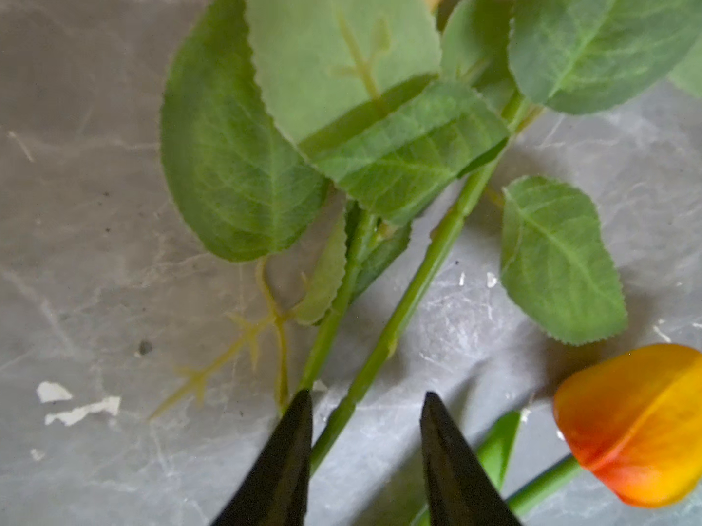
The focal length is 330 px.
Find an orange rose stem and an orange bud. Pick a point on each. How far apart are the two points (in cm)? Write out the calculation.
Orange rose stem: pixel (521, 110), depth ≈ 8.6 cm
Orange bud: pixel (644, 411), depth ≈ 8.7 cm
Difference across the image ≈ 8.2 cm
Depth difference = 8.7 − 8.6 = 0.1 cm
Total distance = √(difference across the image² + depth difference²) = √(8.2² + 0.1²) = 8.2 cm
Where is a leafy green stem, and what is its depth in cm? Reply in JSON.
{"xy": [329, 332], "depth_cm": 10.2}
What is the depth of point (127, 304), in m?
0.098
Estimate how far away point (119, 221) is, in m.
0.094
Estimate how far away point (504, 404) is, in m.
0.114
